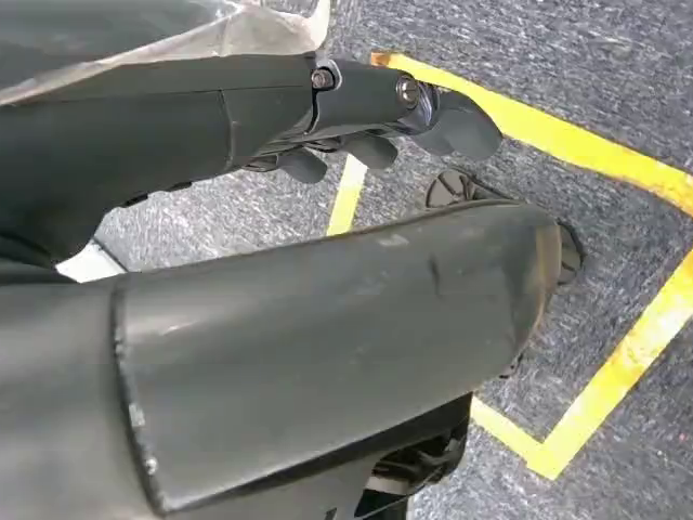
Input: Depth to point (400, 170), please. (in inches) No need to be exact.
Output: 26 inches.
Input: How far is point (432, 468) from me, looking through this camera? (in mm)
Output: 269 millimetres.
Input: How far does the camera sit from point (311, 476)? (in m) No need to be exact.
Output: 0.21 metres.
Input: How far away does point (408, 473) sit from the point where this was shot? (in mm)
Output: 264 millimetres.
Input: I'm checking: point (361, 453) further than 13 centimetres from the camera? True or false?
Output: True.
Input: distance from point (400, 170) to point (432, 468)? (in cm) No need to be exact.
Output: 47 centimetres.
